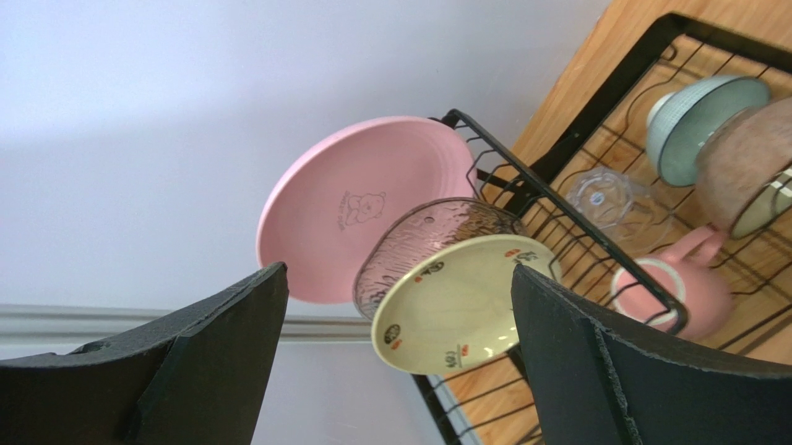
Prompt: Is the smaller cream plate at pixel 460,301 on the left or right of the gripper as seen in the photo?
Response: Right!

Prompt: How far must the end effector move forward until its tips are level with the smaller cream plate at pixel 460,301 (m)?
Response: Something like 0.078 m.

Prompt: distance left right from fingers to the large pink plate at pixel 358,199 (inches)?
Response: From here, 1.5 in to the left.

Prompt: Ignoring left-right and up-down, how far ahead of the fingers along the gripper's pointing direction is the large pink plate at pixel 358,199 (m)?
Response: 0.156 m ahead.

